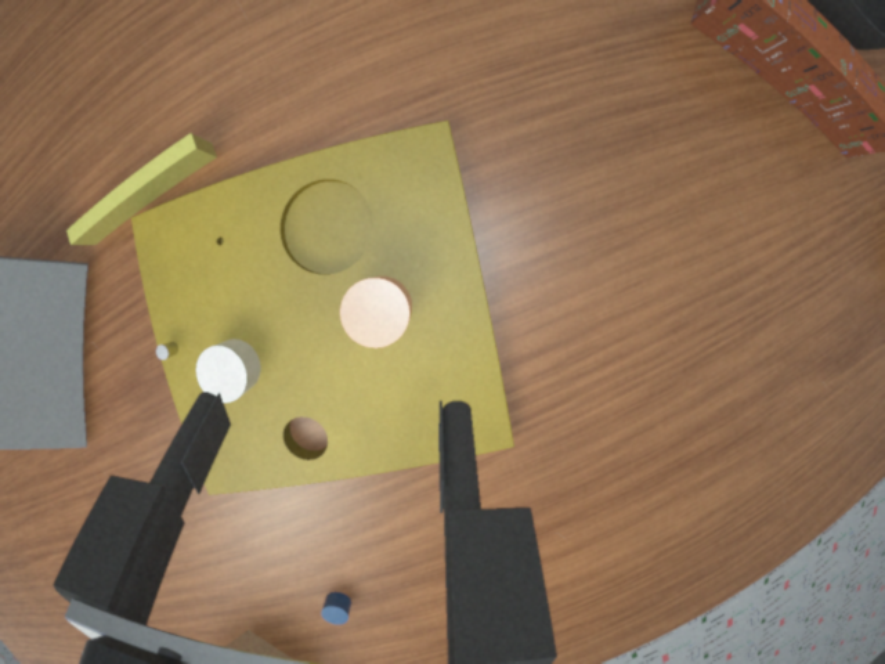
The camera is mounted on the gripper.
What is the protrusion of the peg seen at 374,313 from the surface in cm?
approx. 2.5 centimeters
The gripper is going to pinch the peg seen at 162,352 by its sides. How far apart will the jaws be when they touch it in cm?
approx. 0.7 centimeters
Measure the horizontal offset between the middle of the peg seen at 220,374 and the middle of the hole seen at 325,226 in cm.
approx. 7.7 centimeters
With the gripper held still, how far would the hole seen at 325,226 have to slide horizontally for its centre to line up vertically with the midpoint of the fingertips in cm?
approx. 6.5 centimeters
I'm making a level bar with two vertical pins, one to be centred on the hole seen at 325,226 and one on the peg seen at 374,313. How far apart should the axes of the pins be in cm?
approx. 4.3 centimeters
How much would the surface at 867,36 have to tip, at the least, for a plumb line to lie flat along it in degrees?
approx. 6 deg
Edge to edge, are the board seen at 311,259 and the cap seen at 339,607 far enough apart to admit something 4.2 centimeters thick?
yes
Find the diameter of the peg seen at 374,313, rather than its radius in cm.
approx. 2.6 centimeters
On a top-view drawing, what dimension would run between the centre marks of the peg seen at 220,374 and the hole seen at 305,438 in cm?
approx. 4.8 centimeters
